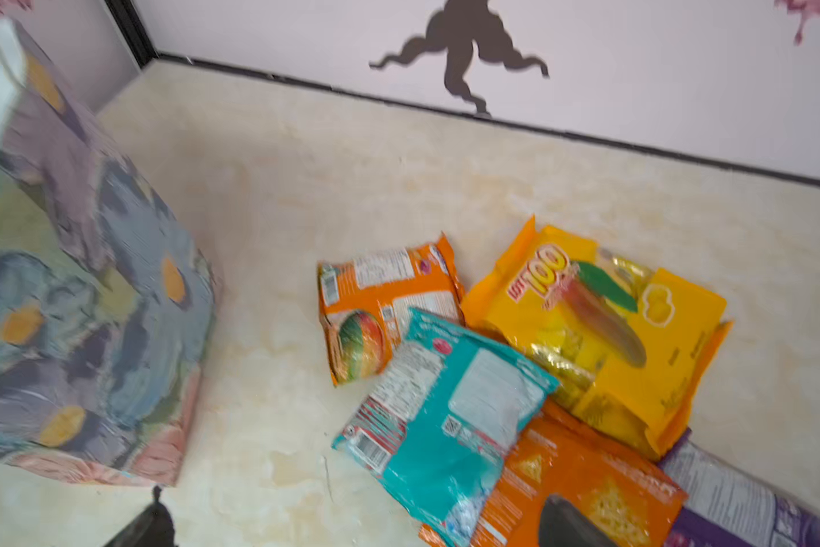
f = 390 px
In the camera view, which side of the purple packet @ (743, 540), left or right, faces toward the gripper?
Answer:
left
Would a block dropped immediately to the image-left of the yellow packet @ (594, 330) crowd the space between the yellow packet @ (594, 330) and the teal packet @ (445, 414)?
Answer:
yes
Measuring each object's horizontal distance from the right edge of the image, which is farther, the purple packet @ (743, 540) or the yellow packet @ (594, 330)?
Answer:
the yellow packet
